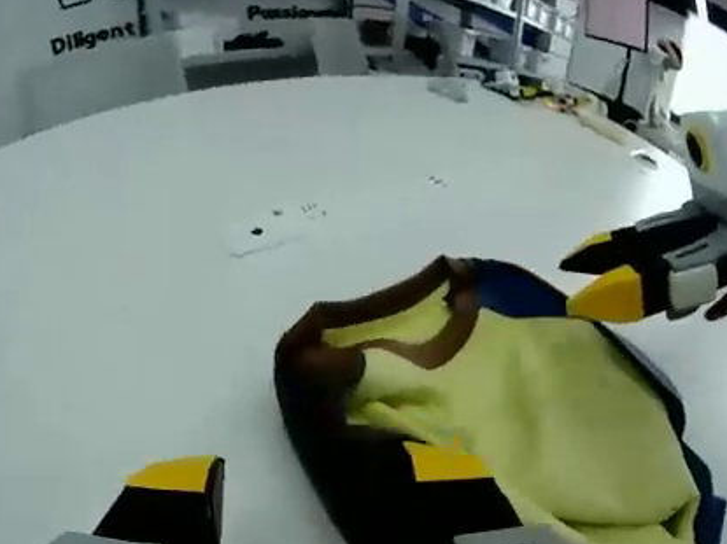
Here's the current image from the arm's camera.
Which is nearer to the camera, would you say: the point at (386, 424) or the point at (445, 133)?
point at (386, 424)
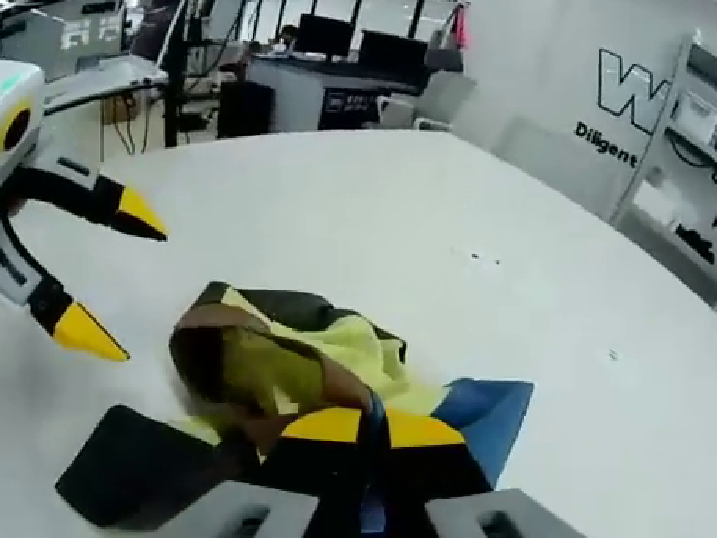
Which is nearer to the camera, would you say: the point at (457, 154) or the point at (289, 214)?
point at (289, 214)
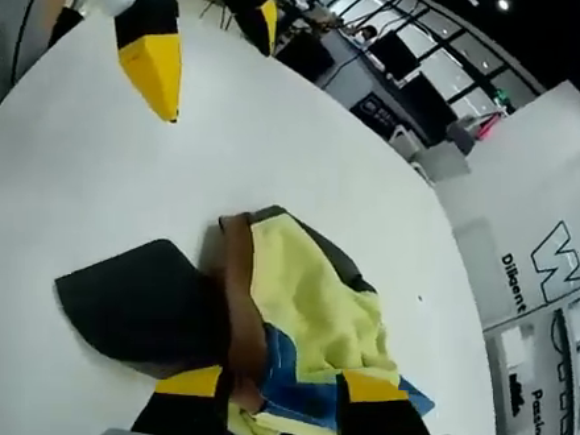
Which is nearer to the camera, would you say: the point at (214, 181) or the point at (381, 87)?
point at (214, 181)
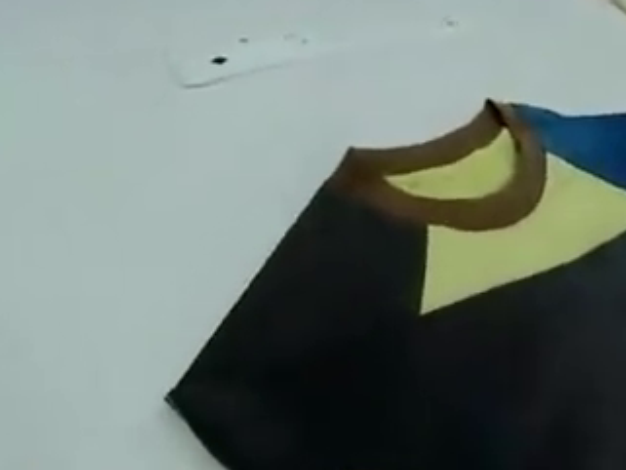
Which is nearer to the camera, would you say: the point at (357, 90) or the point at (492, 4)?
point at (357, 90)
